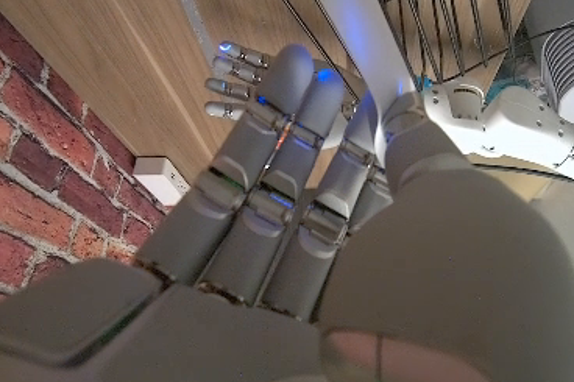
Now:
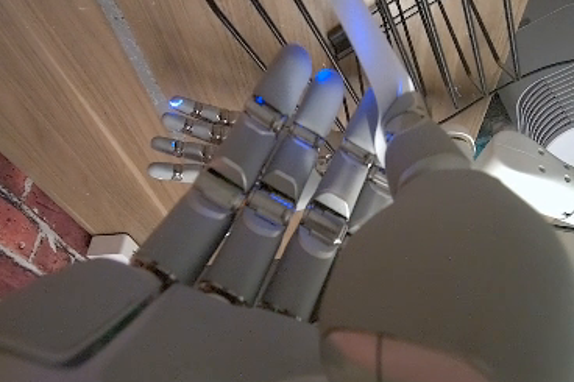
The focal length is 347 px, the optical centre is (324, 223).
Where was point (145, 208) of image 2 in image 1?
[184, 134]
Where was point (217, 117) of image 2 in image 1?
[260, 62]
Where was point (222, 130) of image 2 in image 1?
[262, 73]
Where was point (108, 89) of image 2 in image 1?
[159, 27]
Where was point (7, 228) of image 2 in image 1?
[72, 147]
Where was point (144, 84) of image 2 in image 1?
[191, 24]
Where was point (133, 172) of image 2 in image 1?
[175, 100]
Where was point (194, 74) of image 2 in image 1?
[236, 16]
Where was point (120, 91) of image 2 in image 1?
[170, 28]
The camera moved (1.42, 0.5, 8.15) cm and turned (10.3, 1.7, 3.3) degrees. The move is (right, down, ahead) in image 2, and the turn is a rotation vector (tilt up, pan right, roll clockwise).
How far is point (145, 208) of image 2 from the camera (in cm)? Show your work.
In image 1: (184, 134)
Lens distortion: small, but non-square pixels can throw off triangulation
Depth ≈ 63.7 cm
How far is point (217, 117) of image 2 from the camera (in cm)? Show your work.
In image 1: (260, 62)
Lens distortion: small, but non-square pixels can throw off triangulation
Depth ≈ 38.6 cm
